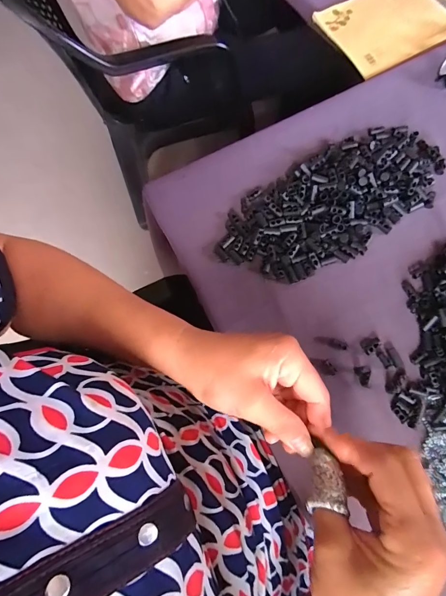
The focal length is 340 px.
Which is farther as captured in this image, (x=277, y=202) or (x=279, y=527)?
(x=277, y=202)

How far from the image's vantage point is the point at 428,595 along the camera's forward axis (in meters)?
0.17

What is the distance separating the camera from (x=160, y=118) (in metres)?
0.75

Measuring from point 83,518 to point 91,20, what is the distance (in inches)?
28.67

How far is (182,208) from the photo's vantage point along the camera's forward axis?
39.6cm

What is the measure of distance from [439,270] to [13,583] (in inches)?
15.62

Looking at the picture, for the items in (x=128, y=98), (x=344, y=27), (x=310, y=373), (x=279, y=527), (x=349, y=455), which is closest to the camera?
(x=349, y=455)

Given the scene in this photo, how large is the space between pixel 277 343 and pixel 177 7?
0.55 meters

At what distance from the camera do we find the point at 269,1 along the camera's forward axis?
24.83 inches

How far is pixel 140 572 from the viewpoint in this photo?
17.5cm

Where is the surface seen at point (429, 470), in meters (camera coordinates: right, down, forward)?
(0.185, 0.154, 0.289)

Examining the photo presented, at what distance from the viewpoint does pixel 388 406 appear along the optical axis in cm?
30.8

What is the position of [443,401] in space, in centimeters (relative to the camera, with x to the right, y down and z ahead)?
(20.4, 9.5, 29.9)

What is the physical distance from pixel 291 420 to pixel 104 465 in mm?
123

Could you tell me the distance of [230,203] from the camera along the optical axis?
1.307ft

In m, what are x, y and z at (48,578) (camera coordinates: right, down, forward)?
(-0.080, 0.129, 0.159)

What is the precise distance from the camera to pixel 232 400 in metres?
0.23

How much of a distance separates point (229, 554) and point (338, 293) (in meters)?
0.25

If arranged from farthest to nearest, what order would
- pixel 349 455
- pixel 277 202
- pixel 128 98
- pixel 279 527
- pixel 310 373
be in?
pixel 128 98 → pixel 277 202 → pixel 279 527 → pixel 310 373 → pixel 349 455

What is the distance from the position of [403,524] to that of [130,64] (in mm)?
664

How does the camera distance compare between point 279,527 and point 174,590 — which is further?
point 279,527

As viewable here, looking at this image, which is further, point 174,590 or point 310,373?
point 310,373

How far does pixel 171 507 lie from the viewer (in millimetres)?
200
